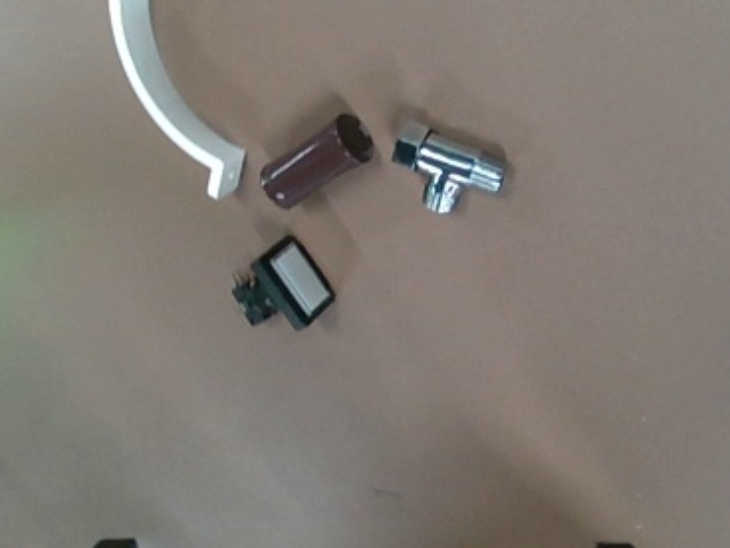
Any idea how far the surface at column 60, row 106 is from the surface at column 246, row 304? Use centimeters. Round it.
about 17 cm

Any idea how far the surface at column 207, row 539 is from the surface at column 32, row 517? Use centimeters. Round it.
about 21 cm

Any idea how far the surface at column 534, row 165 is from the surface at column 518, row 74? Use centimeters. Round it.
about 5 cm

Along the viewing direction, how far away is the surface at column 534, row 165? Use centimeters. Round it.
about 40 cm

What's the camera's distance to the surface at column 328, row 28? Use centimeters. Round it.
about 41 cm

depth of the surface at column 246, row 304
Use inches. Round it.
about 20 in

